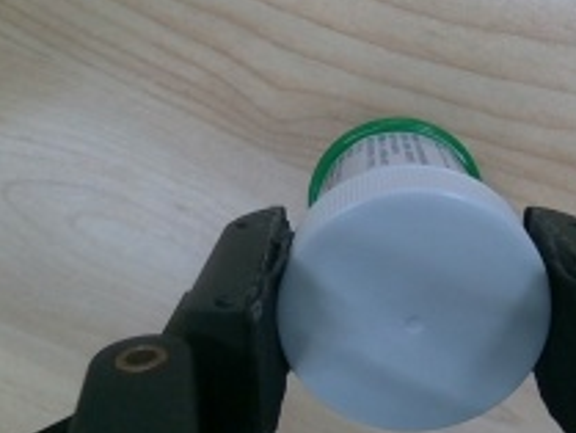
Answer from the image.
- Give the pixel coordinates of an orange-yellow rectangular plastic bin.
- not in this picture
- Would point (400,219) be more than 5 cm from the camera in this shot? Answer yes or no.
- yes
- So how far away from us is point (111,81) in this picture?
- 17.0 cm
